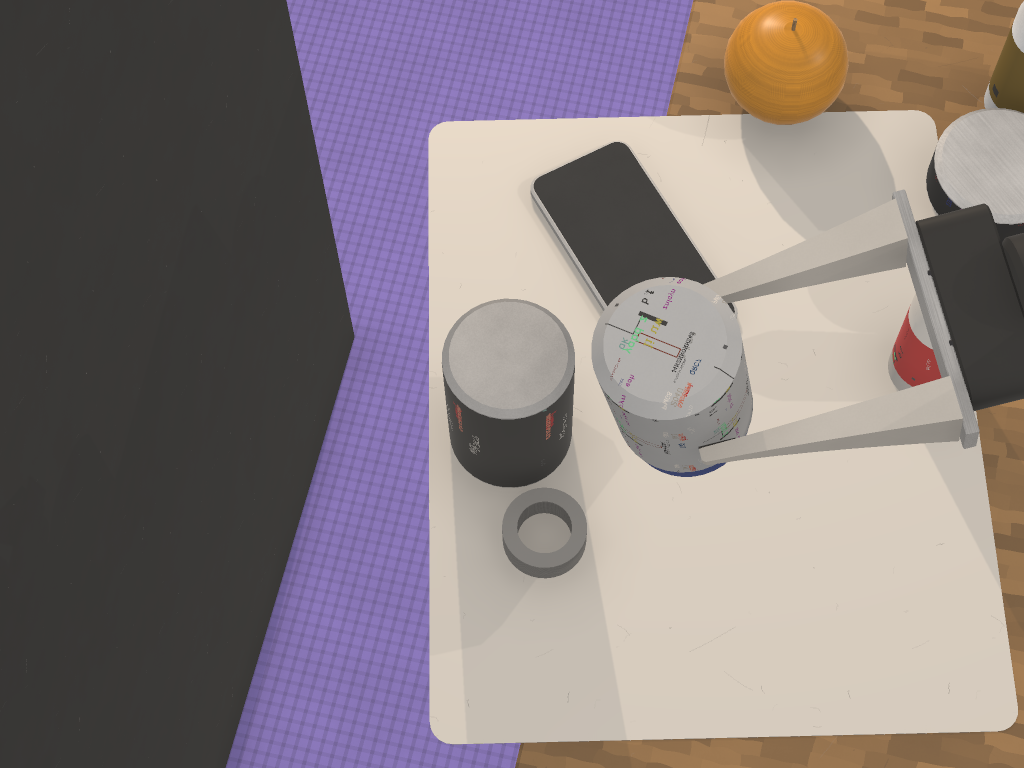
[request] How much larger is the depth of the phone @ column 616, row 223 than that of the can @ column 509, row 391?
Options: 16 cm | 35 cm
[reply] 16 cm
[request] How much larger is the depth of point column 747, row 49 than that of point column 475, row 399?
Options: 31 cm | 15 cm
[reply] 15 cm
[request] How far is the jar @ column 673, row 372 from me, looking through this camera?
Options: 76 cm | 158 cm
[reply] 76 cm
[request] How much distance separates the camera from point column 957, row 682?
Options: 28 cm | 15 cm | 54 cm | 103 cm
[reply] 103 cm
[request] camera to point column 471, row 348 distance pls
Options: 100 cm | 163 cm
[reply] 100 cm
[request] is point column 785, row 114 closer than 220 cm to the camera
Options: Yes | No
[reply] Yes
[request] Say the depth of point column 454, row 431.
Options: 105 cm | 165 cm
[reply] 105 cm
